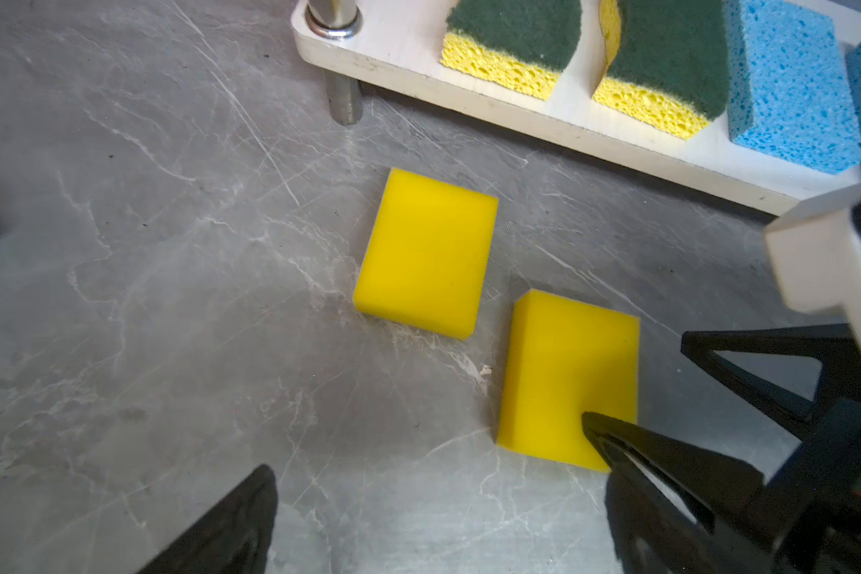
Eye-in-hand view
How far is the green sponge at [514, 33] away from the plain yellow foam sponge block at [572, 367]? [centimeters] -> It's about 17.0 cm.
Estimate the distance from the camera to the plain yellow foam sponge block at [572, 367]. [centimeters] -> It's 19.3 cm away.
To grasp the plain yellow foam sponge block at [572, 367], what opening width is needed? [centimeters] -> It's about 7.5 cm across.
How far away does the green sponge at [514, 33] sit from the point where this was shot? [centimeters] -> About 17.7 cm.
